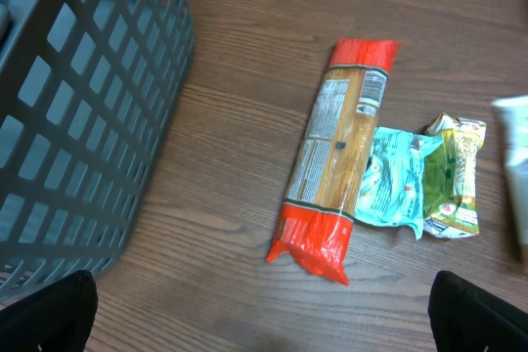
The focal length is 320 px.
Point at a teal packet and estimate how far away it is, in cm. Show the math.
Pixel: (389, 203)
Opposite edges: (387, 226), (408, 132)
Size in the image = √((408 - 387)² + (226 - 132)²) = 96 px
Real size ≈ 10.9 cm
Distance from the camera = focal length × real size / size in the image = 320 × 10.9 / 96 = 36.3 cm
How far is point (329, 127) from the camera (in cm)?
36.4
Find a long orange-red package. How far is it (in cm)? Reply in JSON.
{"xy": [316, 220], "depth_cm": 32.7}
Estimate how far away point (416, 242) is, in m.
0.356
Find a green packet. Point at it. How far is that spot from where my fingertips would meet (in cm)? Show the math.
Where the fingertips would meet: pixel (254, 289), depth ≈ 9.5 cm
Green packet: pixel (450, 214), depth ≈ 31.5 cm
Ahead = object depth - fingertip depth = 31.5 - 9.5 = 22.0 cm
Right of the fingertips ≈ 19.3 cm
Down from the fingertips ≈ 0.4 cm
Distance = √(ahead² + right² + down²) = √(22.0² + 19.3² + 0.4²) = 29.3 cm
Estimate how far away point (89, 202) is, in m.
0.249
